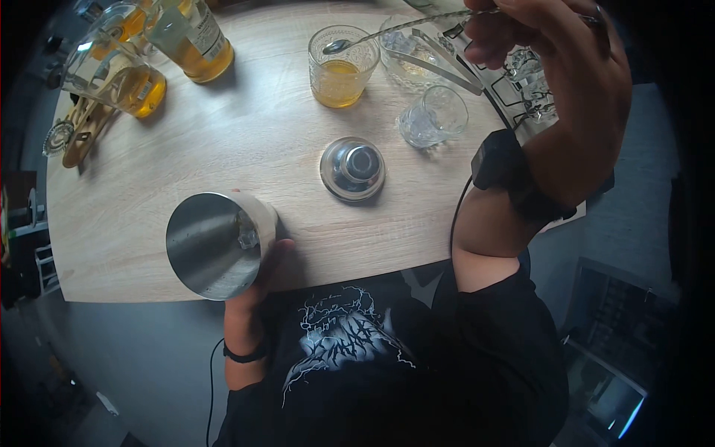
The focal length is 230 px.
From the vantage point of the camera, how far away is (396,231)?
0.327 m

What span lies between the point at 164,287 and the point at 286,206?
25.9 cm

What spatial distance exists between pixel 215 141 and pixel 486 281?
1.328 feet

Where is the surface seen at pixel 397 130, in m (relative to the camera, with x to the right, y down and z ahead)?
(0.088, -0.148, 0.305)

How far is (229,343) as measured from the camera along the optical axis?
11.51 inches

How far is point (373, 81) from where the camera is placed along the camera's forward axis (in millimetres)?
287

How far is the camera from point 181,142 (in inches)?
10.65

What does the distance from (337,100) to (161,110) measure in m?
0.293

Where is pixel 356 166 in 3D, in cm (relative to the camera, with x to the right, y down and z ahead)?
(2.0, -6.6, 22.8)

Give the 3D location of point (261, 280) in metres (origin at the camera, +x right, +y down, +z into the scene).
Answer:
(-0.088, 0.058, 0.254)

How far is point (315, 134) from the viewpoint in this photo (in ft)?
0.968

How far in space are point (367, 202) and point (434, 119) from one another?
0.549 feet

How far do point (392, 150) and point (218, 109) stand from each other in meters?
0.267

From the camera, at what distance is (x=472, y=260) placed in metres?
0.260

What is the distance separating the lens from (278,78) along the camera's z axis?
27.5cm

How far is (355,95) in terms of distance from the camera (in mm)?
261

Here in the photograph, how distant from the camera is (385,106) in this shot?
0.976ft
